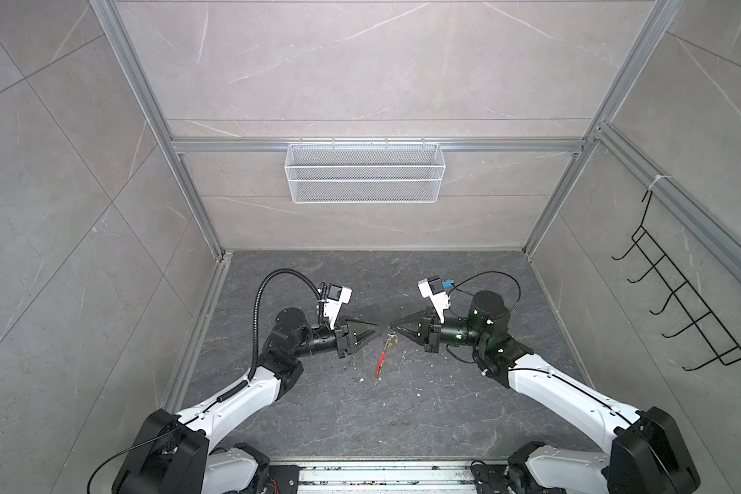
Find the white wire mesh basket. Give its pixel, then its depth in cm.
(346, 180), 94.8 cm
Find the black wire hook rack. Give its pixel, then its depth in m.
(704, 318), 0.639 m
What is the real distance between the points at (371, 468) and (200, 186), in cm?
97.6
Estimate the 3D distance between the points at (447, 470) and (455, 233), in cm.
76.8
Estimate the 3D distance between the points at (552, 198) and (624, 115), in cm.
28.7
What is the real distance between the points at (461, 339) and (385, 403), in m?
0.320
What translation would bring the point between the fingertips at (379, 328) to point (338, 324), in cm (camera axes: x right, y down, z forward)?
-8.7, -1.4, -4.6
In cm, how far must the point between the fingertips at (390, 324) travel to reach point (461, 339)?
14.8
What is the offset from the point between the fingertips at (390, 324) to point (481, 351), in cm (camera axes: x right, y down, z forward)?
16.6, 3.9, -7.8
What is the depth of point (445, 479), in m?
0.764
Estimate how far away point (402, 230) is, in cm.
120.2
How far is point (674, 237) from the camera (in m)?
0.709
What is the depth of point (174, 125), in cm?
90.4
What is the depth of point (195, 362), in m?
0.952
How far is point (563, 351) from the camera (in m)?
0.972
